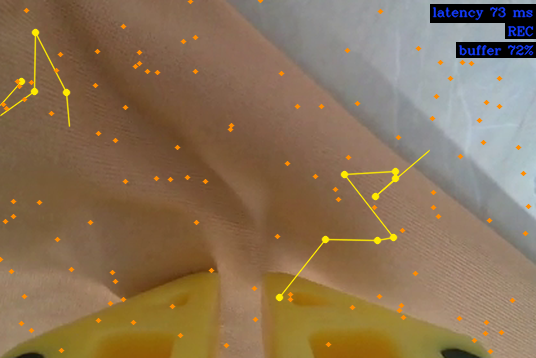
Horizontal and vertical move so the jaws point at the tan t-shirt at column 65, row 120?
0.030 m to the left, 0.033 m up
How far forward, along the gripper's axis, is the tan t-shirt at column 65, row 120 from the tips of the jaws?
~0.008 m
